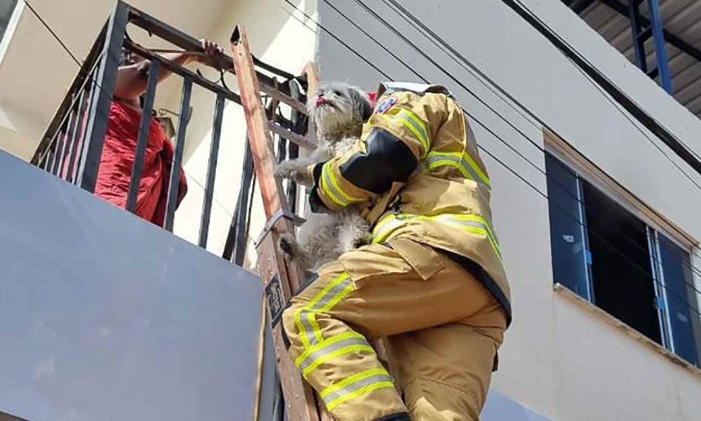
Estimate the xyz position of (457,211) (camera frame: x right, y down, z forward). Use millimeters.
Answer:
(315, 4, 2814)

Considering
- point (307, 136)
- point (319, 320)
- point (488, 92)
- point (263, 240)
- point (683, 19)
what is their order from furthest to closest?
point (683, 19) → point (488, 92) → point (307, 136) → point (263, 240) → point (319, 320)

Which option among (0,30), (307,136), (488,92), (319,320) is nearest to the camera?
(319,320)

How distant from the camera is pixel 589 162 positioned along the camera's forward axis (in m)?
6.34

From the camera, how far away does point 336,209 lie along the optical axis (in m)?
3.04

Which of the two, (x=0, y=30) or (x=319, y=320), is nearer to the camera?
(x=319, y=320)

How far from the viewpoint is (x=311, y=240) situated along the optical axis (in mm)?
3100

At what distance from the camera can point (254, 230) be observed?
4102 millimetres

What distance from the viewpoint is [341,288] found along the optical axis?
267 centimetres

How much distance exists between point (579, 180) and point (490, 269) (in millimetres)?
3759

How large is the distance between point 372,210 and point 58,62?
154 inches

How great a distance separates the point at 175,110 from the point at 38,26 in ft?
3.25

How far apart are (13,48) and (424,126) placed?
4034 millimetres

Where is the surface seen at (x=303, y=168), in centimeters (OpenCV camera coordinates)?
(-16, -14, 325)

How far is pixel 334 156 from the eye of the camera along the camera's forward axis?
3.17m

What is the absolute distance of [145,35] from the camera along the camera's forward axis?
6.05m

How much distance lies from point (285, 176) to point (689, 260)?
4.65 meters

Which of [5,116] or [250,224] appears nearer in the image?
[250,224]

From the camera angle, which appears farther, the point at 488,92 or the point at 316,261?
the point at 488,92

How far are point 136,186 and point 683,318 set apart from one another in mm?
4481

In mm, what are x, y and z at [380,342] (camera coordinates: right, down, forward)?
(88, 396, 2850)

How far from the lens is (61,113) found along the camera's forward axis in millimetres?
4438

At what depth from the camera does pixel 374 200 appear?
2990 millimetres
